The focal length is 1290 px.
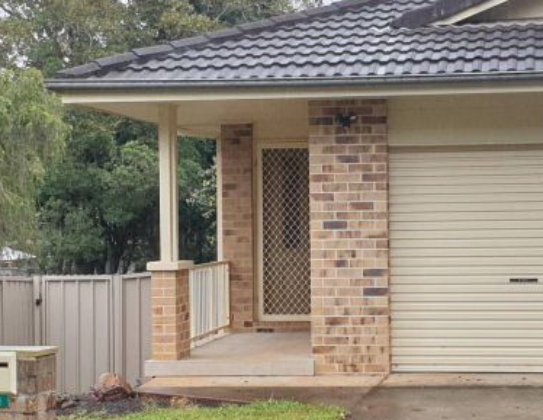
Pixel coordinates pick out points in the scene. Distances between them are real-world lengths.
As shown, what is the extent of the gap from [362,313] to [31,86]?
18745 millimetres

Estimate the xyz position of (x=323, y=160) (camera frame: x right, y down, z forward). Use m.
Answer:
(0.52, -0.50, 13.20)

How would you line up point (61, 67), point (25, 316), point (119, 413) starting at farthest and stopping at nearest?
point (61, 67) > point (25, 316) > point (119, 413)

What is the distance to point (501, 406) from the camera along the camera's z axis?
11179mm

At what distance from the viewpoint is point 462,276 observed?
13.3 meters

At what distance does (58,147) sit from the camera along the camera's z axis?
30.4 metres

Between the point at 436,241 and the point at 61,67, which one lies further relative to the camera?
the point at 61,67

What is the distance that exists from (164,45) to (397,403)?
192 inches

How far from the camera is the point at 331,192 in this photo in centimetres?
1319

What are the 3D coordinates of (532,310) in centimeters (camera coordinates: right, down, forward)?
(266, 102, 1318)

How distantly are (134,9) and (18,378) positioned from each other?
33722 mm

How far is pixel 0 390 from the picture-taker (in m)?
6.64

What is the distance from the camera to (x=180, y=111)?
15332mm

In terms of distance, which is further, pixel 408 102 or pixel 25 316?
pixel 25 316

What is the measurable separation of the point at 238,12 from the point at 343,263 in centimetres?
2870

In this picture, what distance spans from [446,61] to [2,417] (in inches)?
288

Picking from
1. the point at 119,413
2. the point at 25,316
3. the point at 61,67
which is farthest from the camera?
the point at 61,67

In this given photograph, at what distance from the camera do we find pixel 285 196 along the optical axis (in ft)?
55.3

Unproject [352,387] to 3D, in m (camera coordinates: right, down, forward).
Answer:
(0.78, 1.71, 12.50)

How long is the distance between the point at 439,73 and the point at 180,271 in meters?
3.48

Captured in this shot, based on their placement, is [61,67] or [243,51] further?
[61,67]

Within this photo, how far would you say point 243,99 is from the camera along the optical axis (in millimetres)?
12987

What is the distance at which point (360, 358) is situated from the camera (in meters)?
13.1
